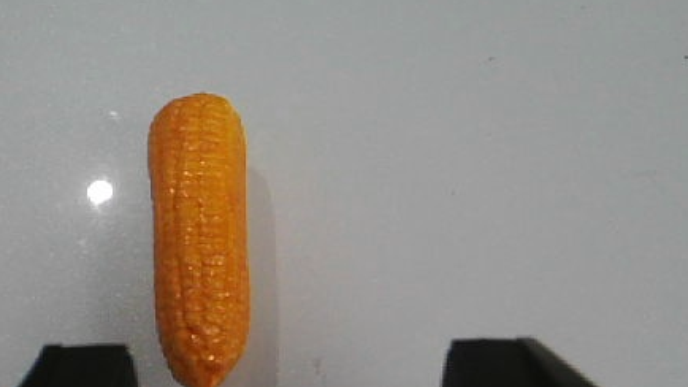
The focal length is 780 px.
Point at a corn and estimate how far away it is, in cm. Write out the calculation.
Pixel: (197, 135)
Endpoints: (155, 247), (247, 244)
Size in the image = sqrt((247 - 155)^2 + (247 - 244)^2) = 92 px
Real size: about 3.8 cm
Depth = focal length * real size / size in the image = 780 * 3.8 / 92 = 32.2 cm
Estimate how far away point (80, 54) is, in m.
0.420
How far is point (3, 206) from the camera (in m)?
0.375
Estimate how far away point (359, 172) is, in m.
0.377
